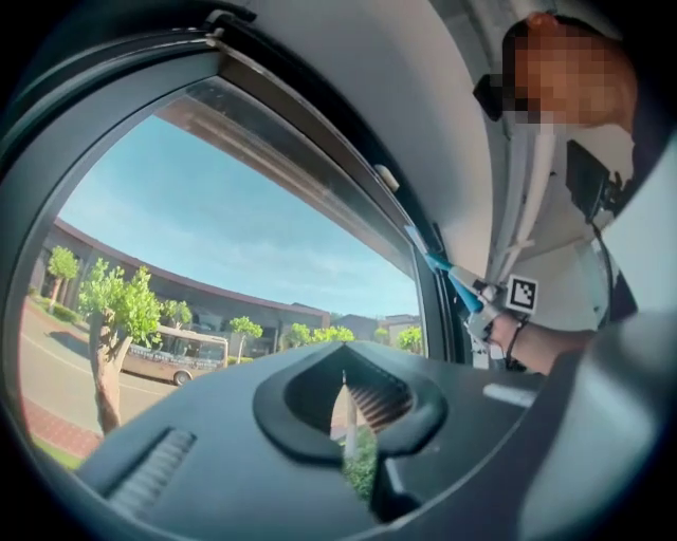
Operator: How much distance separates the camera from the surface at column 395, row 372? Report lengths in mm. No need to be exact.
Robot: ~65 mm
Operator: Quick one: depth of the squeegee located at column 457, row 284? Report lengths in mm. No need to be exact.
Robot: ~292 mm
Operator: For this image, determine the depth of the surface at column 457, row 226. Report lengths in mm. No need to be exact.
Robot: ~573 mm
